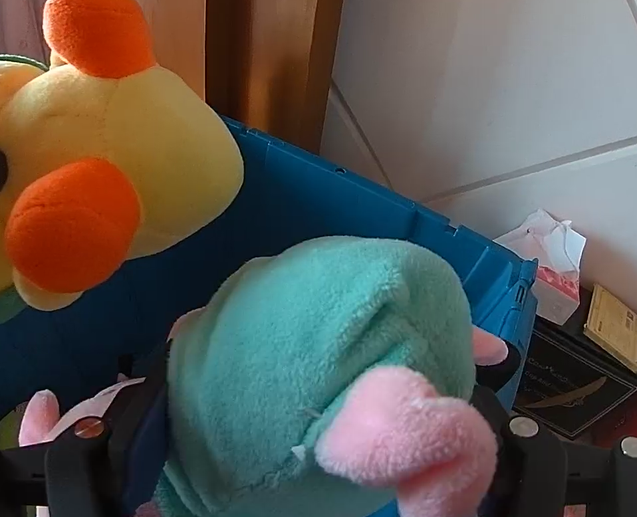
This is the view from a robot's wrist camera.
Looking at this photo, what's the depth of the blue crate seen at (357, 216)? about 38.5cm
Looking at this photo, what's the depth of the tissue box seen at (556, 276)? about 40.6cm
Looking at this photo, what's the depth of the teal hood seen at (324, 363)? about 7.5cm
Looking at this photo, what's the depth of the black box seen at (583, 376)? about 42.7cm
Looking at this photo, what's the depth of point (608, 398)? about 42.4cm
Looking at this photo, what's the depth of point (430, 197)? about 56.5cm
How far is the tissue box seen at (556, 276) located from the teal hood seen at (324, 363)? about 42.6cm
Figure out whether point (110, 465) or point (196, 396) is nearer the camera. point (110, 465)
